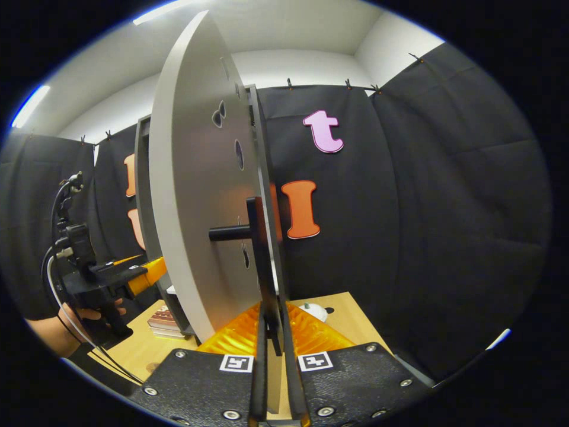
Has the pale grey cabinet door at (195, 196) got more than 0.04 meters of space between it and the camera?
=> Yes
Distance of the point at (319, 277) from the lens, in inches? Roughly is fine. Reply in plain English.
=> The distance between the lens and the point at (319, 277) is 28 inches.
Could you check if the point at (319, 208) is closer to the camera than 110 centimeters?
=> Yes
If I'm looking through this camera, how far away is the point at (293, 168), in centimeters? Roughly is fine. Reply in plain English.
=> The range from the camera to the point at (293, 168) is 67 centimeters.
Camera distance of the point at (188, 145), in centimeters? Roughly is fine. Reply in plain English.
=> From where the picture was taken, the point at (188, 145) is about 8 centimeters away.
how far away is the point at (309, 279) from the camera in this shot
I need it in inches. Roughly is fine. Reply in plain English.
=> The depth of the point at (309, 279) is 28 inches.
